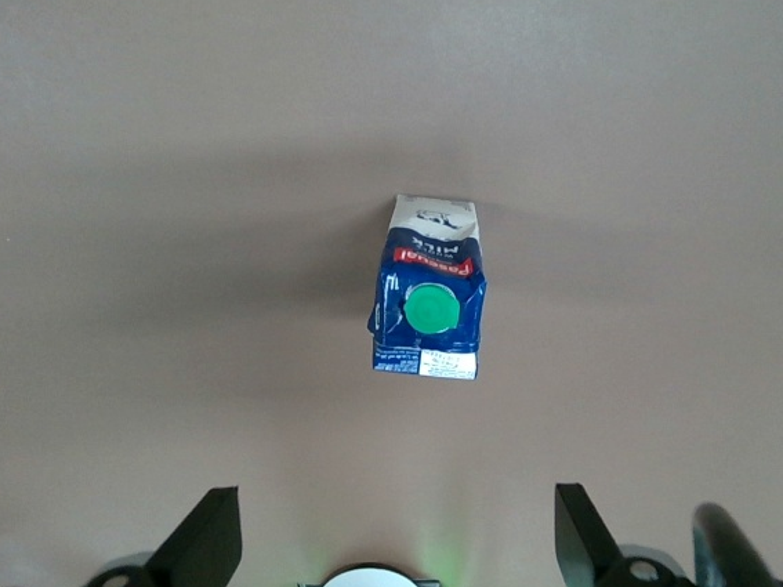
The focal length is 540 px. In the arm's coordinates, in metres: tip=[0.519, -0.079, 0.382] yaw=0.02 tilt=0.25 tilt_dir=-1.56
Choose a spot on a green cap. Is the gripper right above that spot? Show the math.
Green cap: at (431, 304)
Where the gripper would land: (412, 283)
Offset right in the image ~ 0.012 m
Offset up in the image ~ -0.011 m
Image right, in the arm's axes = (cos(yaw), sin(yaw)) = (cos(0.02), sin(0.02)) = (1.000, 0.020)
Image up, in the arm's axes = (-sin(yaw), cos(yaw)) = (-0.020, 1.000)
Move = offset right * image right + offset up * image up = 0.012 * (1.000, 0.020) + (-0.011) * (-0.020, 1.000) = (0.012, -0.011) m
Goal = tip + move = (0.519, -0.079) + (0.012, -0.011) = (0.531, -0.090) m
Distance to move = sqrt(0.012**2 + (-0.011)**2) = 0.016 m
Lined up (within 0.02 m)? 0.016 < 0.02, so yes
